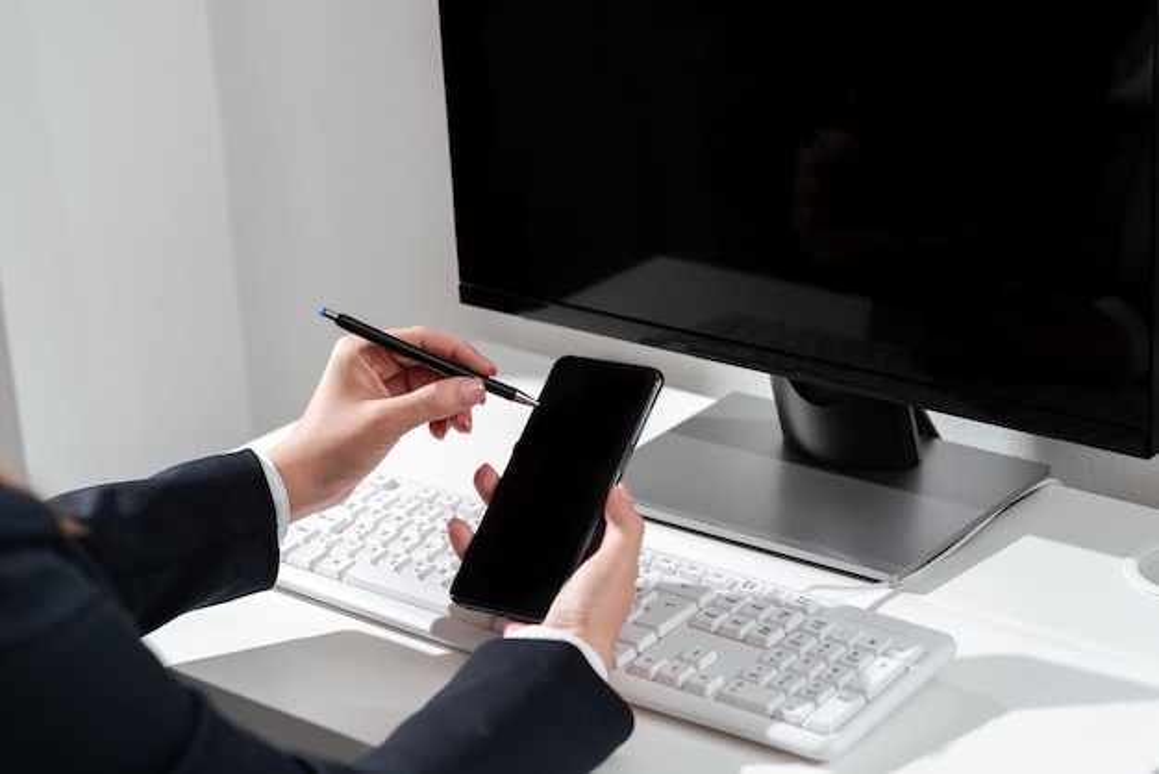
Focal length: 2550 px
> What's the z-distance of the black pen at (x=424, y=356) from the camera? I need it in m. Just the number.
1.47
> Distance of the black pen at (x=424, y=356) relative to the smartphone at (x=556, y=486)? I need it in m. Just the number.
0.12
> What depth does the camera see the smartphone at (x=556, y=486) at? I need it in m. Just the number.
1.40
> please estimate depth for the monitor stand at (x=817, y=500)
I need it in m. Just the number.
1.51
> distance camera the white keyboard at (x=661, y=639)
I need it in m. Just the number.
1.33
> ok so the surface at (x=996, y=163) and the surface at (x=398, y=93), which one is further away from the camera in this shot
surface at (x=398, y=93)
